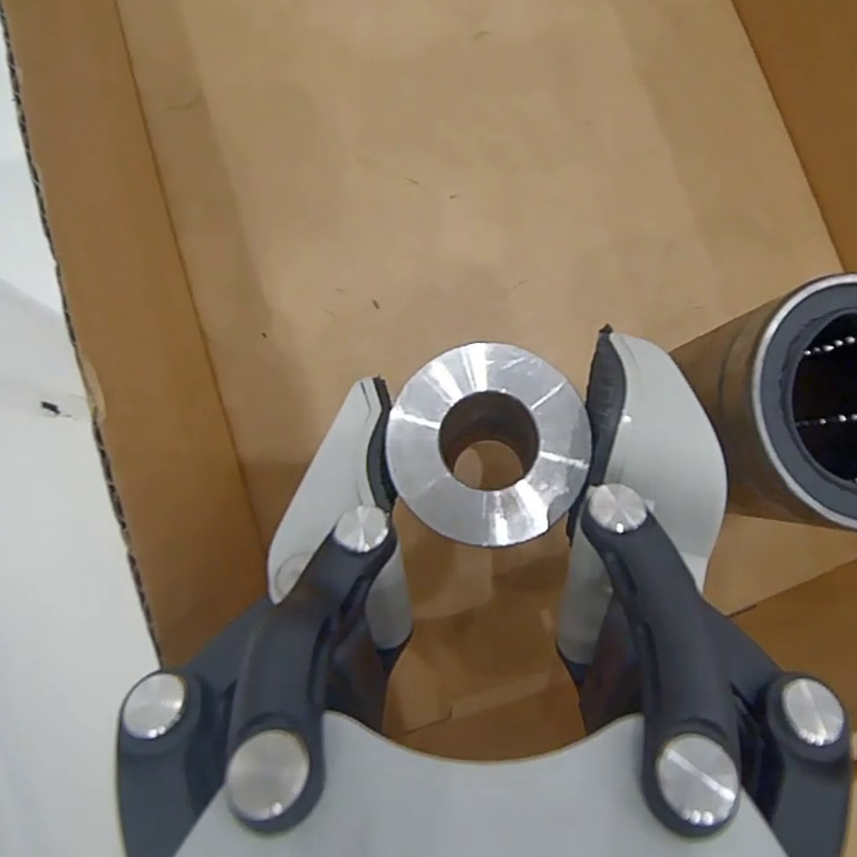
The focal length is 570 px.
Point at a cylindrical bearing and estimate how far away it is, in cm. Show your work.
Location: (472, 393)
Opposite edges: (386, 444), (590, 444)
Apparent size = 590 - 386 = 204 px
True size ≈ 3.8 cm
Distance from the camera = focal length * true size / apparent size = 570 * 3.8 / 204 = 10.6 cm
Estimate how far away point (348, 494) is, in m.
0.098
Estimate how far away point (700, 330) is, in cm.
18.1
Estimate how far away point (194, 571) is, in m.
0.114
